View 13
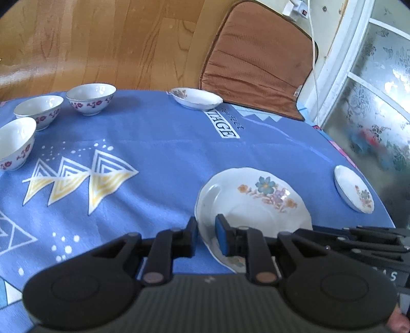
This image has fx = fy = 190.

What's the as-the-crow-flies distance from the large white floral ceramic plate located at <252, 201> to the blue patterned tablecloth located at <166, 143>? 14.2 cm
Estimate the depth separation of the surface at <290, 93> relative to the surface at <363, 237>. 46.4 cm
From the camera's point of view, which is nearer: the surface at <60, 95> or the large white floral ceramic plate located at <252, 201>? The large white floral ceramic plate located at <252, 201>
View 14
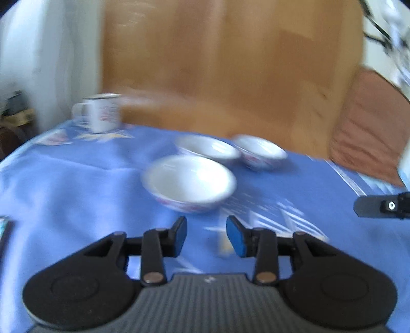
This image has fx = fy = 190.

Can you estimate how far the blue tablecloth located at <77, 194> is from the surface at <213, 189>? 17.6 cm
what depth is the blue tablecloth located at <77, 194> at 20.0 cm
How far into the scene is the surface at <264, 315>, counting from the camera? 4.0 cm
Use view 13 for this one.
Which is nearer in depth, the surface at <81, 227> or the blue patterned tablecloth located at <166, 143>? The surface at <81, 227>
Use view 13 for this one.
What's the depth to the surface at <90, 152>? 20.3 cm
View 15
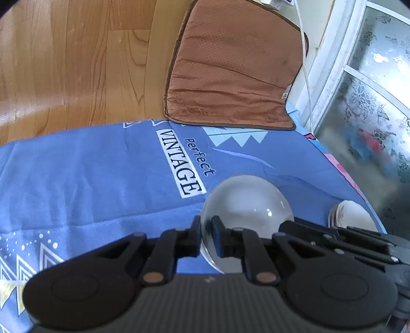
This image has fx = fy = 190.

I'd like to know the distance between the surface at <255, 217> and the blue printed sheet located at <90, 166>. 24.2 cm
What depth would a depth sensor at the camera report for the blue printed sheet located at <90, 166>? 24.8 cm
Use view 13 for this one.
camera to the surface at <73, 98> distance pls 24.3 cm
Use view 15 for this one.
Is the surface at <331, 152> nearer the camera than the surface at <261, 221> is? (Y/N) N
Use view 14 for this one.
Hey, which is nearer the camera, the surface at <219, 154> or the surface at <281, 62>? The surface at <219, 154>
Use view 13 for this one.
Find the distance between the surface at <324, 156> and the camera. 37.1 cm
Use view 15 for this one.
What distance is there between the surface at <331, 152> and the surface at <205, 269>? 60.2 cm
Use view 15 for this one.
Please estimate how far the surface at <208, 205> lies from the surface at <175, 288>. 10.0 cm
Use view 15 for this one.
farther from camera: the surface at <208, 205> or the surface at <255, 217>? The surface at <255, 217>
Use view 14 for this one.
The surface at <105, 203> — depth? 19.6 cm
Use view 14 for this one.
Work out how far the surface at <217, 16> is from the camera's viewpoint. 35.6 cm
